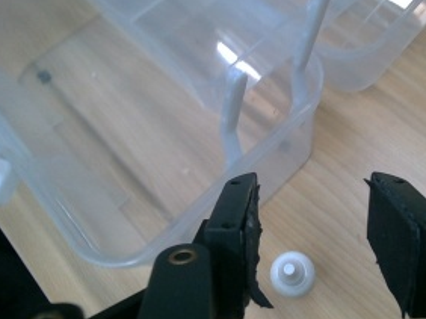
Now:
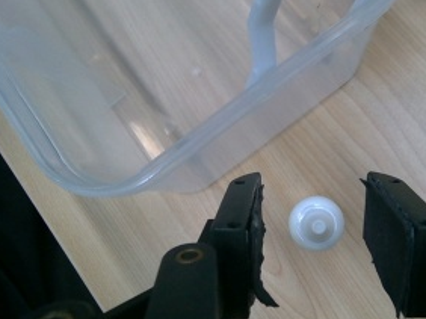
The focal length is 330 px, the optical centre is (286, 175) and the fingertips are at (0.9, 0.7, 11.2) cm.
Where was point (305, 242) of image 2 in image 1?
[286, 289]
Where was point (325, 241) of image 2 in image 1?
[300, 284]
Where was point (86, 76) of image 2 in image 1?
[97, 186]
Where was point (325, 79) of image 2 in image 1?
[287, 162]
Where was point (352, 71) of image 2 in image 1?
[307, 154]
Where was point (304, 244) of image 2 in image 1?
[284, 290]
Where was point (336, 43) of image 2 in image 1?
[287, 131]
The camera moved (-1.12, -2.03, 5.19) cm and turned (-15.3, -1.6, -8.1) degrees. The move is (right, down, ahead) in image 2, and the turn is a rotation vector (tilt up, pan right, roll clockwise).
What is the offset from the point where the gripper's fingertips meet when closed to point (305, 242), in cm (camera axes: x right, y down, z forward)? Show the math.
Match in image 1: (286, 289)
Lens distortion: small
Without the rotation = (286, 289) rotated by (15.3, 1.6, 8.1) degrees = (286, 197)
Shift in y = 197 - 242 = -45 px
Pixels from centre = 197 - 175 = 22 px
Depth = (focal length × move down - pixels from centre × move ahead) / shift = (330 × (-2.03) - 22 × 5.19) / (-45) = (-669.9 - 114.18) / (-45) = -784.08 / (-45) = 17.4 cm
Right of the camera = (x - centre x) × depth / focal length = (305 - 286) × 17.4 / 330 = 1.0 cm
Down from the camera = (y - centre y) × depth / focal length = (242 - 175) × 17.4 / 330 = 3.5 cm
From the fingertips = (right, down, depth) - fingertips = (1.0, 3.5, 17.4) - (0.9, 0.7, 11.2) = (0.1, 2.8, 6.2) cm
Is that point where the fingertips would close? no
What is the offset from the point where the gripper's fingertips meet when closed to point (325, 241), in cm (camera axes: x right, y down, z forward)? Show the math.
Match in image 1: (300, 284)
Lens distortion: small
Without the rotation = (300, 284) rotated by (15.3, 1.6, 8.1) degrees = (300, 194)
Shift in y = 194 - 241 = -47 px
Pixels from centre = 194 - 175 = 19 px
Depth = (focal length × move down - pixels from centre × move ahead) / shift = (330 × (-2.03) - 19 × 5.19) / (-47) = (-669.9 - 98.61) / (-47) = -768.51 / (-47) = 16.4 cm
Right of the camera = (x - centre x) × depth / focal length = (325 - 286) × 16.4 / 330 = 1.9 cm
Down from the camera = (y - centre y) × depth / focal length = (241 - 175) × 16.4 / 330 = 3.3 cm
From the fingertips = (right, down, depth) - fingertips = (1.9, 3.3, 16.4) - (0.9, 0.7, 11.2) = (1.0, 2.6, 5.2) cm
Is that point where the fingertips would close? no
